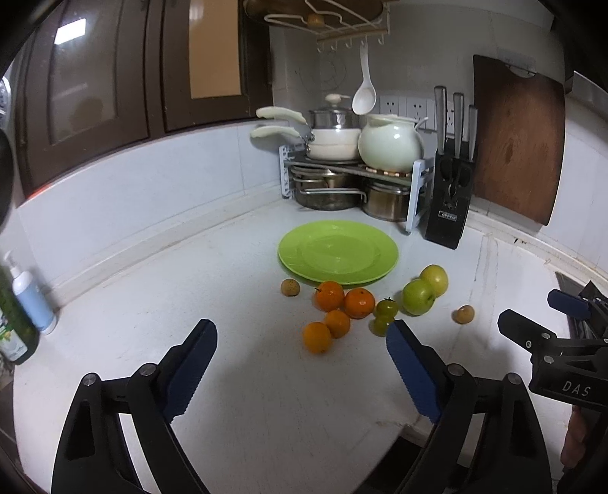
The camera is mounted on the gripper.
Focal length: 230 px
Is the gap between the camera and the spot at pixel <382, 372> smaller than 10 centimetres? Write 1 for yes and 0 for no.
0
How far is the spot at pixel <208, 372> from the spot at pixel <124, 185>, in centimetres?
Approx. 42.2 centimetres.
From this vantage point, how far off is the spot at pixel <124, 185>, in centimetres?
Approx. 37.9 centimetres.
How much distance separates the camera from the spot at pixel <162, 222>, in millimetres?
Approx. 479 millimetres.
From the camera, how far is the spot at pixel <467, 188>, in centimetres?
Approx. 35.6 centimetres.
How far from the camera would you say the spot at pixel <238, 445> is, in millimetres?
Approx. 165 millimetres.
